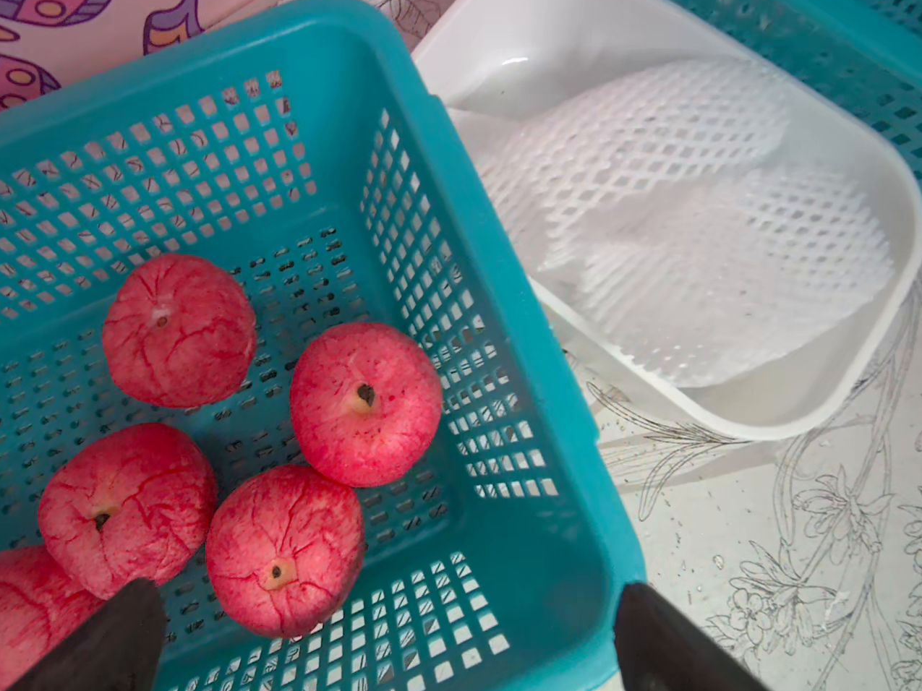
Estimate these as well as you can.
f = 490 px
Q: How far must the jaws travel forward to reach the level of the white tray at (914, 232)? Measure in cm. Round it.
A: 15 centimeters
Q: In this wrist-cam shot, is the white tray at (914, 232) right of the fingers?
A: yes
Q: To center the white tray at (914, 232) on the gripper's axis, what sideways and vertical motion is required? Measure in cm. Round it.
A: right 24 centimeters, then up 3 centimeters
